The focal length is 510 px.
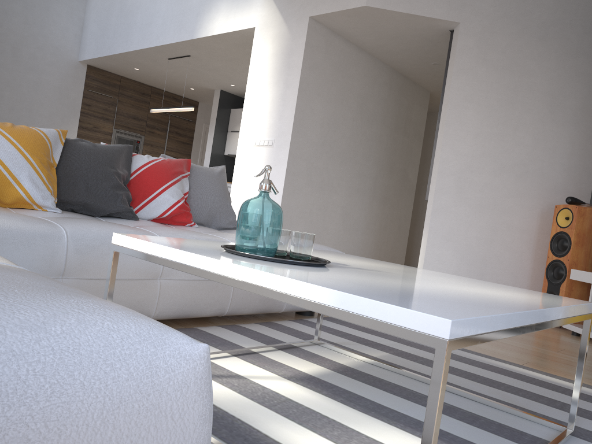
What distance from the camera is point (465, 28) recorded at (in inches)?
179

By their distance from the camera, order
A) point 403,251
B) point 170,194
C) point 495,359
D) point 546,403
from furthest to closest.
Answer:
point 403,251
point 170,194
point 495,359
point 546,403

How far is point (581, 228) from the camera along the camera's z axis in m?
4.14

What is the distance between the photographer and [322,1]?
4821 millimetres

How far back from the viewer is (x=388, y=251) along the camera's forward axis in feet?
21.4

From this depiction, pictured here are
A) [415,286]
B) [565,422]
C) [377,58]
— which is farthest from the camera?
[377,58]

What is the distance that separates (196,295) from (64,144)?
1050 mm

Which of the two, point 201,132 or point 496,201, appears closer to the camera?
point 496,201

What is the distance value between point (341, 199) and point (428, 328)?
4.82 meters

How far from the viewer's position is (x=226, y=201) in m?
3.26

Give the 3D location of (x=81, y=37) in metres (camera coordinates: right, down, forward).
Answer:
(-3.38, -2.90, 8.08)

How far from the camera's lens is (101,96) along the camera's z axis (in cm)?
843

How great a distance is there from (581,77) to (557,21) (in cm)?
55

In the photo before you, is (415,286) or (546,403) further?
(546,403)

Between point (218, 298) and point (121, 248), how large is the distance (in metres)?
0.93

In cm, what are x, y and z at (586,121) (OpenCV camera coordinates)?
(262, -91, 463)

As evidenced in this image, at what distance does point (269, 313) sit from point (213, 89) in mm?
6412

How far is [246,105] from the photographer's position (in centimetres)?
539

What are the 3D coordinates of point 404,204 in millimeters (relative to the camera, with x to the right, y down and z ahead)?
(1411, -222, 6673)

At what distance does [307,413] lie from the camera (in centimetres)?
150

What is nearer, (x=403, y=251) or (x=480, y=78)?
(x=480, y=78)

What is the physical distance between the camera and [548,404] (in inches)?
76.9

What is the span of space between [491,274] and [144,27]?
17.7ft
